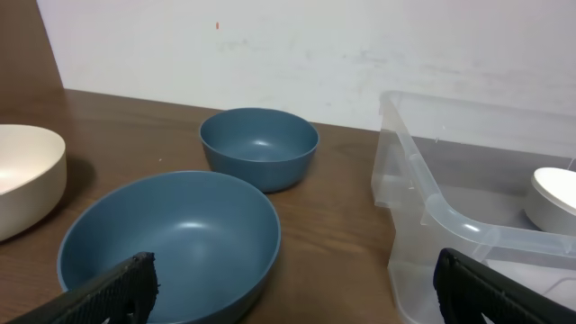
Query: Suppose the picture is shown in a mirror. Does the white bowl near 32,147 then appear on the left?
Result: no
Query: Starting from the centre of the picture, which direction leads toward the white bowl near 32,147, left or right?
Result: left
